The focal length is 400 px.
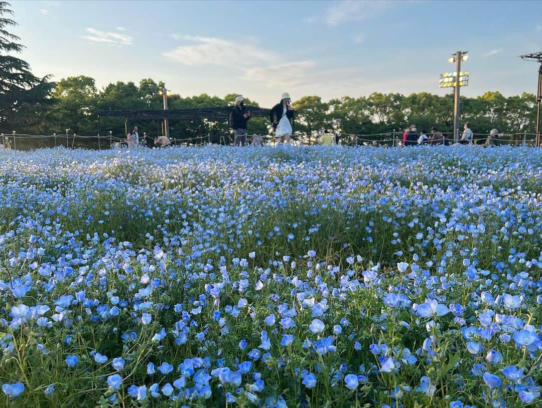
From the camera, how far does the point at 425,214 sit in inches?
154

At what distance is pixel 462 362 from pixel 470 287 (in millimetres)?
695

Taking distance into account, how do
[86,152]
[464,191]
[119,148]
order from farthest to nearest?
1. [119,148]
2. [86,152]
3. [464,191]

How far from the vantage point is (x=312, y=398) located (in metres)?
1.43

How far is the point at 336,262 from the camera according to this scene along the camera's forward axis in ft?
11.5

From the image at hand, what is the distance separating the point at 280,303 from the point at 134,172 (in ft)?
19.3

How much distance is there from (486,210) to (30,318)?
346cm

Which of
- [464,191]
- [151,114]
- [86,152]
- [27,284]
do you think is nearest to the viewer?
[27,284]

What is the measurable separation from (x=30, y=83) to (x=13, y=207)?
3574cm

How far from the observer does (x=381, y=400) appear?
1.35m

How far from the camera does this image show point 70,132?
35.8 metres

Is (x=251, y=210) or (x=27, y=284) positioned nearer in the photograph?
(x=27, y=284)

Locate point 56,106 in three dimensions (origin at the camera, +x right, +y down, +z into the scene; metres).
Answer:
(-19.54, -8.96, 36.19)

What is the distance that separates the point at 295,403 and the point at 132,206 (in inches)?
147

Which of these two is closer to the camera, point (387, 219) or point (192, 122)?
point (387, 219)

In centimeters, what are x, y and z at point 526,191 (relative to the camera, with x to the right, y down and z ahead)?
(331, -16, 512)

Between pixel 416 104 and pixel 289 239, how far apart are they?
2056 inches

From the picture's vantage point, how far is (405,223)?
12.5 feet

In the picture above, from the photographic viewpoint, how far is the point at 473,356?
155cm

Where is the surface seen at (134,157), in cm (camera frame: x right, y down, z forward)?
(-303, -103, 881)

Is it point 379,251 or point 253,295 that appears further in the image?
point 379,251

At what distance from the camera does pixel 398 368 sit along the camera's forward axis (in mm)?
1390

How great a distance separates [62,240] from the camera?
10.7ft
